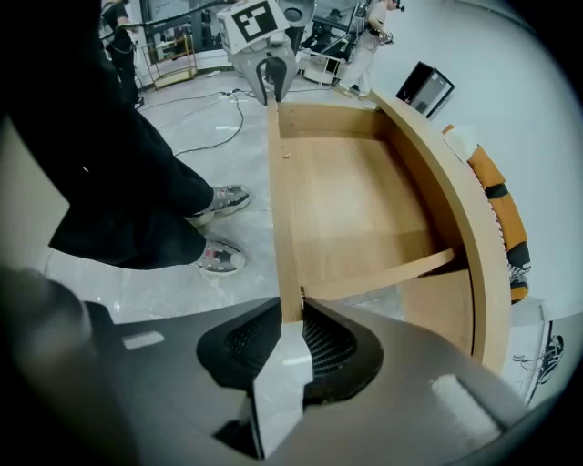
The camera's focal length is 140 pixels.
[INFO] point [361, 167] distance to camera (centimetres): 22.7
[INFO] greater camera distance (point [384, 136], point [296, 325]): point [296, 325]
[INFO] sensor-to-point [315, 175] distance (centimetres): 22.2
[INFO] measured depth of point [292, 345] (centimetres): 39.0
